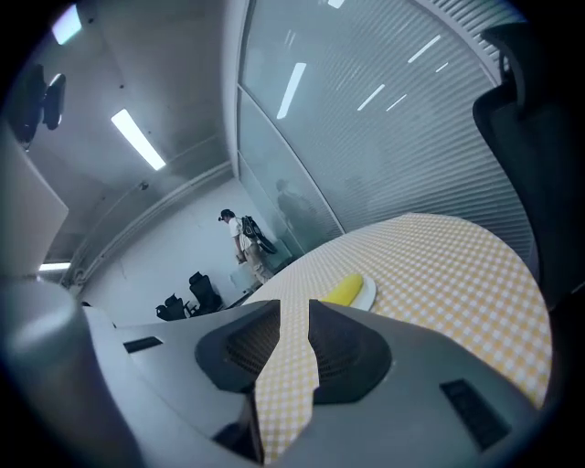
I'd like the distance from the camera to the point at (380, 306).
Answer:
Around 0.229 metres.
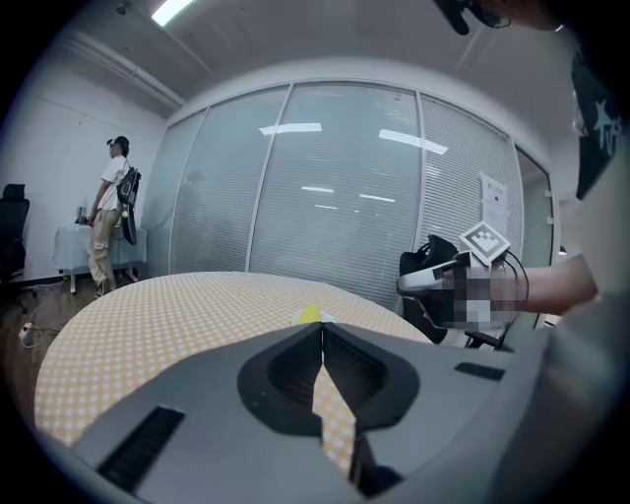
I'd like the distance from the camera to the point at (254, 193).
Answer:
Around 0.996 metres.
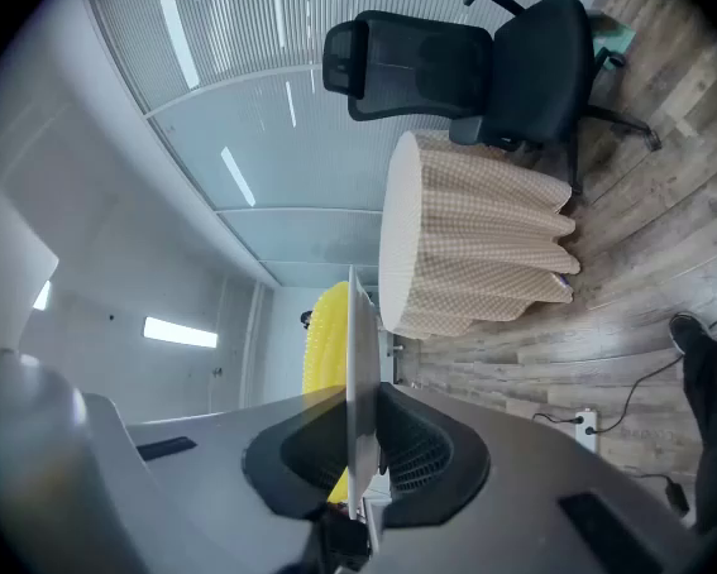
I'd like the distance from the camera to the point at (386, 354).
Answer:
Around 2.989 metres.
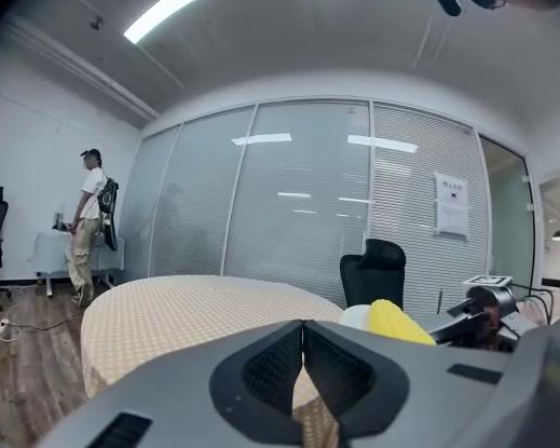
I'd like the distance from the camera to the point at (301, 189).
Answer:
Around 1.231 metres.
